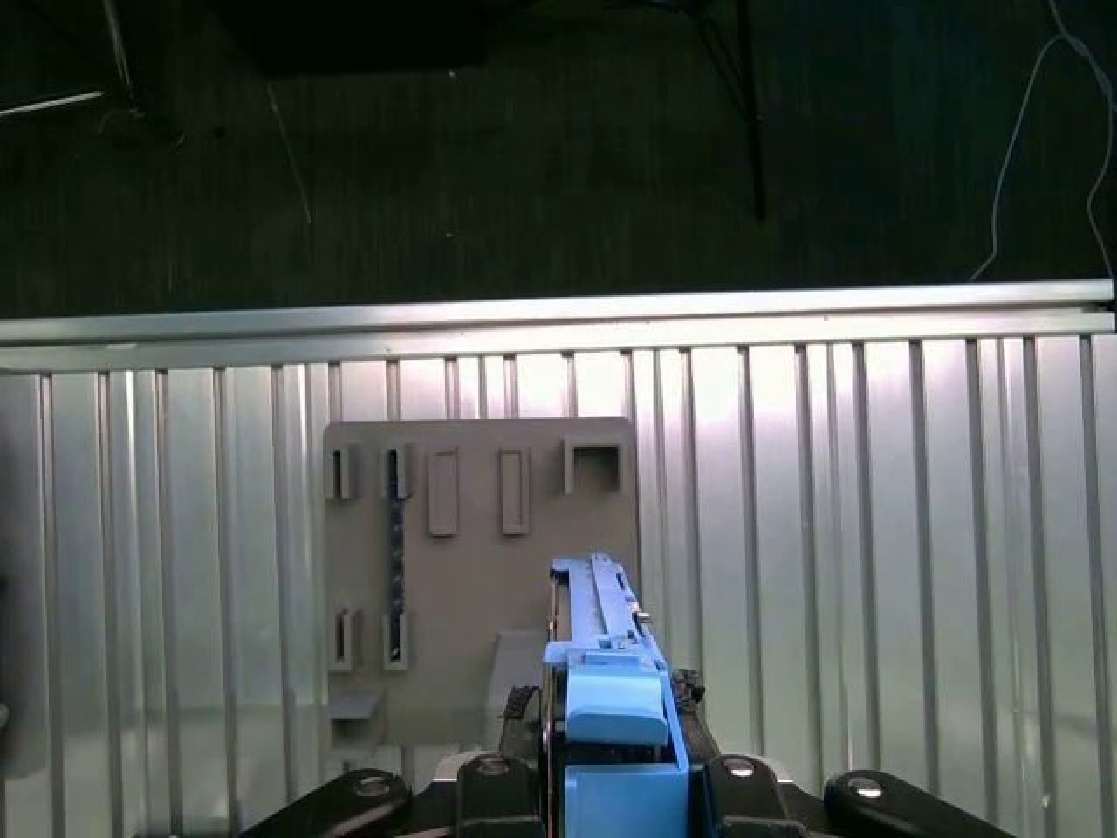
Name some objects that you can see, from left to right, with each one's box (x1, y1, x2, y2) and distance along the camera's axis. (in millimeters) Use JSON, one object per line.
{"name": "dark narrow strip", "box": [386, 360, 401, 421], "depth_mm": 469}
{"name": "dark narrow strip", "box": [443, 358, 461, 419], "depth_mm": 468}
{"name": "dark narrow strip", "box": [503, 356, 520, 419], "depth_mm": 467}
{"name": "dark narrow strip", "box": [679, 351, 709, 670], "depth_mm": 470}
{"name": "dark narrow strip", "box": [738, 349, 766, 754], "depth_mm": 470}

